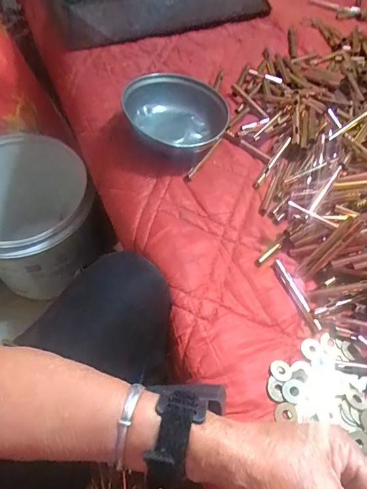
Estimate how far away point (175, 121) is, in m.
0.46
